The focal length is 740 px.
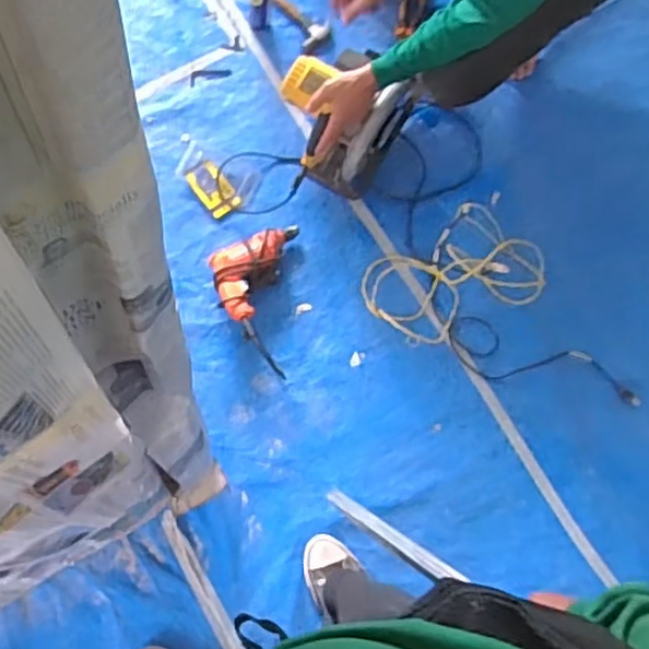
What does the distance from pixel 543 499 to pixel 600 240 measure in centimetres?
56.9

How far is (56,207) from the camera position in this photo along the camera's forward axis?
39.6 centimetres

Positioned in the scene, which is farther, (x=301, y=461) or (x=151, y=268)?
(x=301, y=461)

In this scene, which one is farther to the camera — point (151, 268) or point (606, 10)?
point (606, 10)

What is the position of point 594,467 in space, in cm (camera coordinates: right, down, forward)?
(51.3, 27.9, 150.0)

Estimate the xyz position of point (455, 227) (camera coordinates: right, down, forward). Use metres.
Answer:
(0.264, -0.198, 1.614)

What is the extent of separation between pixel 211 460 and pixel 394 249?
0.583 meters

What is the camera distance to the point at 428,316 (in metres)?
1.551

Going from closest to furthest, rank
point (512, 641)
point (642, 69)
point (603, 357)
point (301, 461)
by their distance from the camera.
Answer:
point (512, 641) → point (301, 461) → point (603, 357) → point (642, 69)

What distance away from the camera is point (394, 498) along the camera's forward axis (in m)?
1.413

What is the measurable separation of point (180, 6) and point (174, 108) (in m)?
0.251

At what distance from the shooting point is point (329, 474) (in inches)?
55.87

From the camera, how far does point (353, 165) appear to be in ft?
4.913

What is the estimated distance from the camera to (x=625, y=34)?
183.0 cm

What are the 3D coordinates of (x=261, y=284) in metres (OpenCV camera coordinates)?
(-0.133, -0.079, 1.518)

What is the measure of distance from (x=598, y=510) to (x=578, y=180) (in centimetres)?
70.0

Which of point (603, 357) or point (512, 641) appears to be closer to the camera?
point (512, 641)

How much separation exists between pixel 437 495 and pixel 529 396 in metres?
0.278

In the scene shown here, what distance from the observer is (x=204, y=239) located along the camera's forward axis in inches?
60.71

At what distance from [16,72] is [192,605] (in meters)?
1.207

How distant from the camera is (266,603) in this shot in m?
1.332

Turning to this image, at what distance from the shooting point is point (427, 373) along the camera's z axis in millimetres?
1506

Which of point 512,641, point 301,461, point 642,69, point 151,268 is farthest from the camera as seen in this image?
point 642,69
